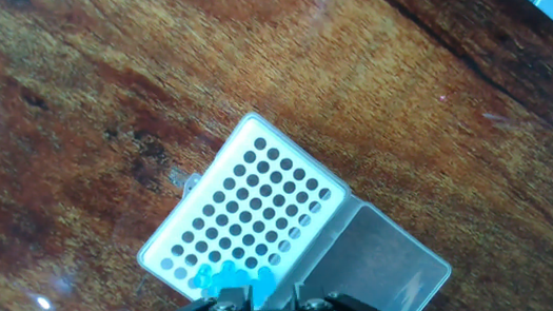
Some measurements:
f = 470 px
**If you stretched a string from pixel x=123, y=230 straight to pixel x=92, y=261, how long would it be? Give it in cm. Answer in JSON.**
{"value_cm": 3.3}

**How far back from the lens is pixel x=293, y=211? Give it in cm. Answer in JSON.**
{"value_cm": 30.1}

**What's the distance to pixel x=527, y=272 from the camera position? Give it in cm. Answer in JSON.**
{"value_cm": 37.6}

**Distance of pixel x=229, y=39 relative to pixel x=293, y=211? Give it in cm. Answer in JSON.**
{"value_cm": 13.4}

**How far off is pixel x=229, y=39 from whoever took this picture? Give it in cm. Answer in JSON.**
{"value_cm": 34.4}

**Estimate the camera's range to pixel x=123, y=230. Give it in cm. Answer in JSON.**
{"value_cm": 34.9}

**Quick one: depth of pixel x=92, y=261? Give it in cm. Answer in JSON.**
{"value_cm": 34.9}

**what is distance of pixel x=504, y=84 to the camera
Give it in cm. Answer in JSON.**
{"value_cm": 36.3}

